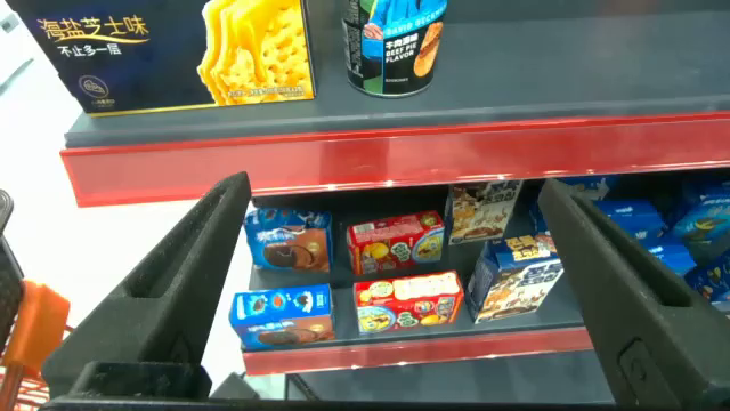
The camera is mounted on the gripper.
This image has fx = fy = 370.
The object referred to as the red can at x=394, y=243 is roughly 154 mm long.
From the viewpoint of this photo, the red can at x=394, y=243 is 601 mm away.
